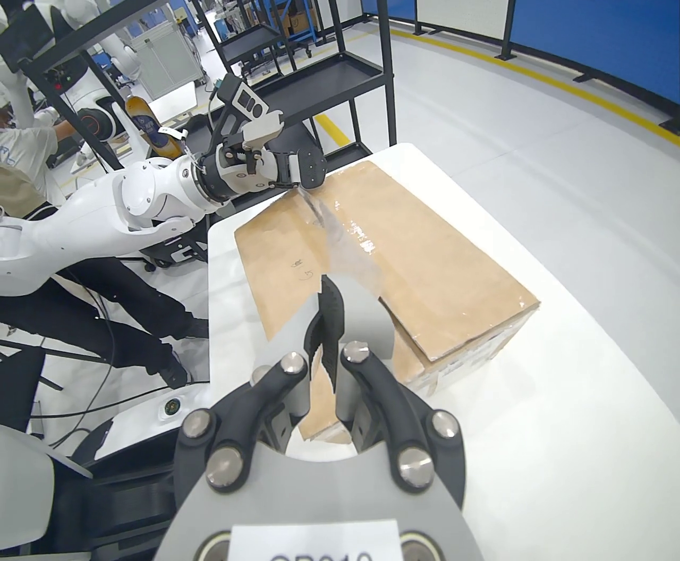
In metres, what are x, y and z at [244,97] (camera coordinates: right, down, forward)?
(-0.109, -0.241, 0.323)

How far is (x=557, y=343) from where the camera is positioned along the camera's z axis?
1.101ft

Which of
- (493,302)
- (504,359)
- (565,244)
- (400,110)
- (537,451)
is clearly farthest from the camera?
(400,110)

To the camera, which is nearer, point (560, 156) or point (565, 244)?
point (565, 244)

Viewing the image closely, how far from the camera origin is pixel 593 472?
0.839 ft

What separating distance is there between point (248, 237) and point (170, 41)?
3526 millimetres

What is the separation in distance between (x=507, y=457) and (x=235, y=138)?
1.591 ft

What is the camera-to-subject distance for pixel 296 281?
0.961 feet

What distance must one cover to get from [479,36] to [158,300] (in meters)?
3.383

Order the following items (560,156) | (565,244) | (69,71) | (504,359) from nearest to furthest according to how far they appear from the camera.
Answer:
(504,359), (69,71), (565,244), (560,156)

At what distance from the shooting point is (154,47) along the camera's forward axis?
2.395 meters

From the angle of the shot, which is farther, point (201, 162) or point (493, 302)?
point (201, 162)

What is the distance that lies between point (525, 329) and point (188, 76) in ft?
12.447

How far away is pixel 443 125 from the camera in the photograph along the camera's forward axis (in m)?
1.794

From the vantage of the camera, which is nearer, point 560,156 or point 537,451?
point 537,451

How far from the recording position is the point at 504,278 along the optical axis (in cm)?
23.4

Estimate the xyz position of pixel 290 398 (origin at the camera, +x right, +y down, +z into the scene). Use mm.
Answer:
(-11, 35, 78)

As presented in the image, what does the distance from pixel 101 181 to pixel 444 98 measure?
2.474m

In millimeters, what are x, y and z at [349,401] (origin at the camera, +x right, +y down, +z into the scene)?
(7, 39, 84)

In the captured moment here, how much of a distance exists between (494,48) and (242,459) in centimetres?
357.4

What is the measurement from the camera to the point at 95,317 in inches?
29.68

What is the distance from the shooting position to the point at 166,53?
8.108 ft

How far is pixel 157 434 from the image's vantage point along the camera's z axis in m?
0.594
